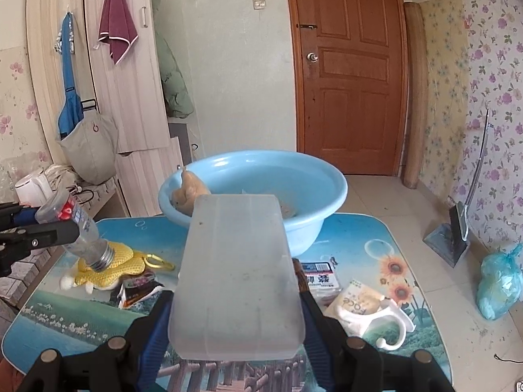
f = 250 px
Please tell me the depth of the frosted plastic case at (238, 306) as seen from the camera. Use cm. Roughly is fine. The camera is 11 cm from the frosted plastic case at (238, 306).
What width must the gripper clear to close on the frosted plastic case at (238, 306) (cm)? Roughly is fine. Probably around 6 cm.
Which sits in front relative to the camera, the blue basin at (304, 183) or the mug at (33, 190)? The blue basin sits closer.
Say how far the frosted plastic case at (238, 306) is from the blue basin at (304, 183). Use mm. About 312 mm.
